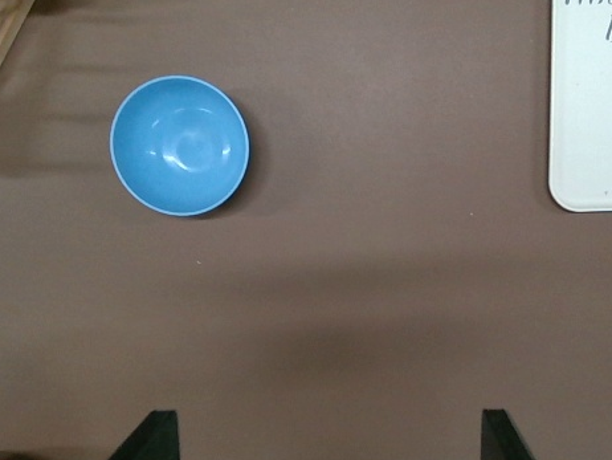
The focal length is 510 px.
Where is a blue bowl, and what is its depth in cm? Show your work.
Location: (179, 137)
Endpoints: (179, 76), (179, 215)
Span in the image = 215 − 76 = 139 px
Physical span ≈ 13.6 cm
Distance = focal length × physical span / span in the image = 510 × 13.6 / 139 = 49.9 cm
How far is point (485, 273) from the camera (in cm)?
56.5
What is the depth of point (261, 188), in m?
0.551
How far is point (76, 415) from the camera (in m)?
0.577
